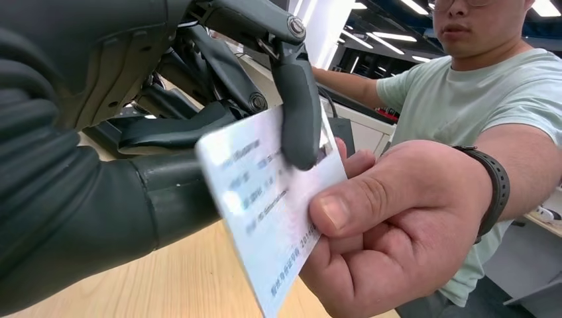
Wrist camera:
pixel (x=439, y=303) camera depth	61.0 cm
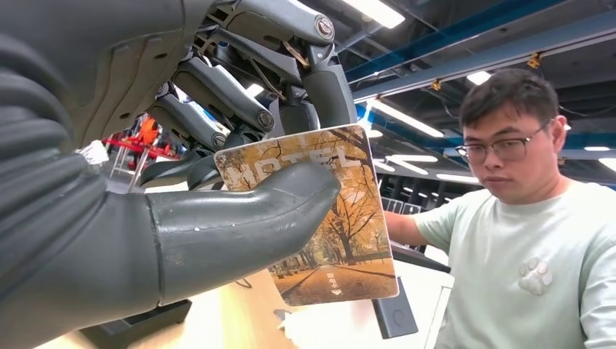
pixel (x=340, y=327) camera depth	39.9 cm
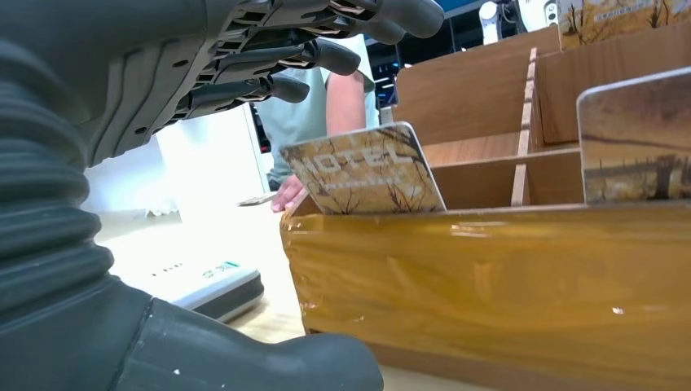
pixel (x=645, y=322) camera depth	8.9 cm
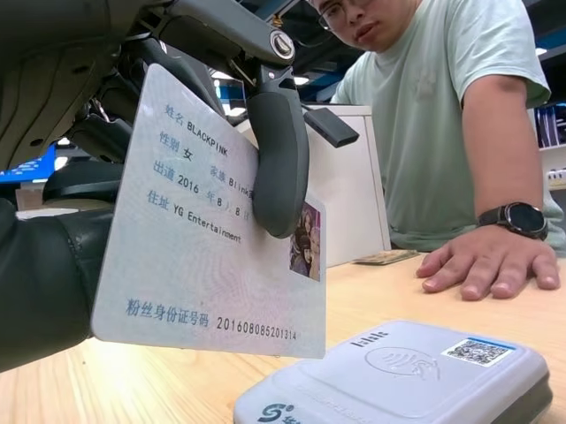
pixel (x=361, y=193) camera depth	59.2 cm
